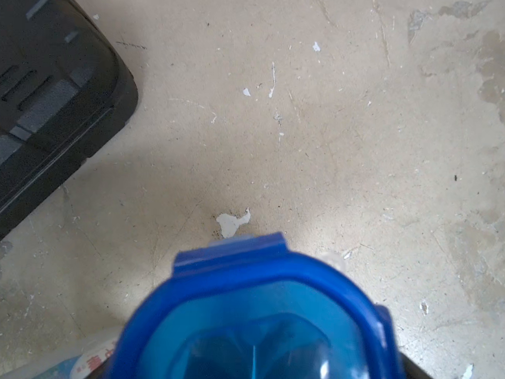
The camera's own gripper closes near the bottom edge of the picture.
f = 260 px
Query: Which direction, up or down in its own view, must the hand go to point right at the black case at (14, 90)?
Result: up
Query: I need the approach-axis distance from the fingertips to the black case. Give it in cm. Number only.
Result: 13.0
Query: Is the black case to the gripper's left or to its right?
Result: left
